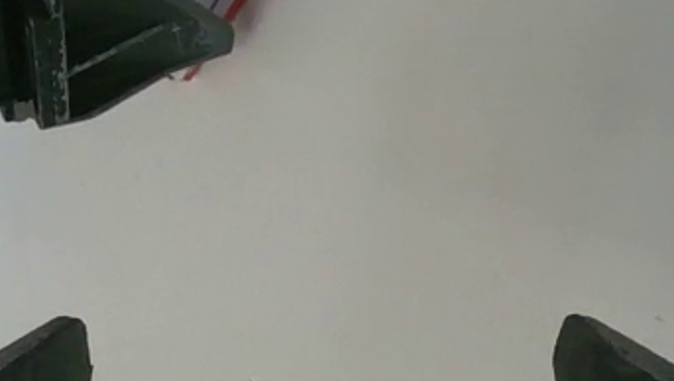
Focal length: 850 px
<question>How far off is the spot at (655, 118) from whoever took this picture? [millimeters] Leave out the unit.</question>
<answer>250</answer>
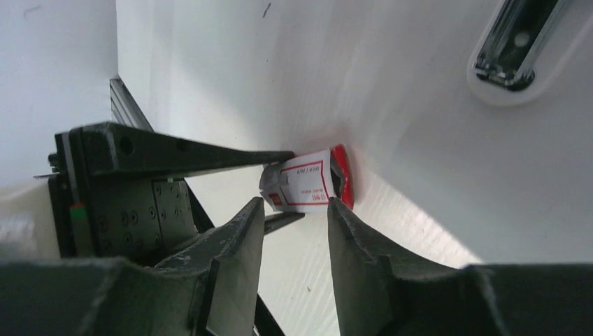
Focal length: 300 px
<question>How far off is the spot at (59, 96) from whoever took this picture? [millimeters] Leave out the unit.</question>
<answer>612</answer>
